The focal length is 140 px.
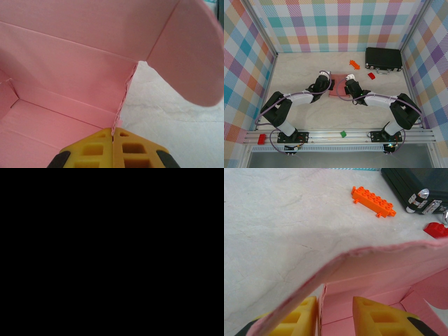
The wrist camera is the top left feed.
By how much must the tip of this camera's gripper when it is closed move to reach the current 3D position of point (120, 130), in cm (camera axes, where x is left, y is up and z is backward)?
(-0.5, 0.7, 0.7)

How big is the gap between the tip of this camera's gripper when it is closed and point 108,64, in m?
0.050

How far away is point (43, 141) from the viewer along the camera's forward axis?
0.169 meters

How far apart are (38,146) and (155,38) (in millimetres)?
176

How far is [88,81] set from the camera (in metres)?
0.120

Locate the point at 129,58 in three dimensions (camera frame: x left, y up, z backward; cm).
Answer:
(-1.2, 1.7, -8.7)

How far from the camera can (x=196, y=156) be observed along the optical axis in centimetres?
18.0

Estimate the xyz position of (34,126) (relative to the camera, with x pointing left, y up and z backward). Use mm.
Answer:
(98, -54, -178)

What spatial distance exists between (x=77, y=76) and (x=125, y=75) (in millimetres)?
43

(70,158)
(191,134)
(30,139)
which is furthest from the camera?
(191,134)

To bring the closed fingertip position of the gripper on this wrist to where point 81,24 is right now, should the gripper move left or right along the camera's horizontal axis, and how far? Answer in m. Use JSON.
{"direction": "left", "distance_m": 0.018}

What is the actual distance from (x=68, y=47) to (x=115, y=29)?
0.127ft

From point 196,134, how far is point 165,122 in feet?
0.146

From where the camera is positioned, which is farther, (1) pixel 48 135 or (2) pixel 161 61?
(1) pixel 48 135

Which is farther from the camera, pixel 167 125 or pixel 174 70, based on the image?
pixel 167 125

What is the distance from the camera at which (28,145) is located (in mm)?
166

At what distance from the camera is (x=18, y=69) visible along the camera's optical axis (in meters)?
0.140

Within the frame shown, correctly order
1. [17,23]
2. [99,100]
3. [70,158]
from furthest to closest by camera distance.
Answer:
[99,100]
[17,23]
[70,158]

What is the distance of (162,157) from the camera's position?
0.057 metres

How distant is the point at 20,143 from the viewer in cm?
16.6

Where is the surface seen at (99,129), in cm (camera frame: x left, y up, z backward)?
(1.4, -6.0, -18.5)

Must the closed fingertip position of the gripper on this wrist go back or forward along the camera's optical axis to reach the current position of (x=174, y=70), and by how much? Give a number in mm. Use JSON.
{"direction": "back", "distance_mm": 19}

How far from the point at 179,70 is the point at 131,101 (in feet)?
0.468

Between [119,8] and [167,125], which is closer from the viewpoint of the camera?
[119,8]

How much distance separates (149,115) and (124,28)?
158mm

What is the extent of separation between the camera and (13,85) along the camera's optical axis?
0.561 feet

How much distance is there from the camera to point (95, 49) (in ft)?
0.296
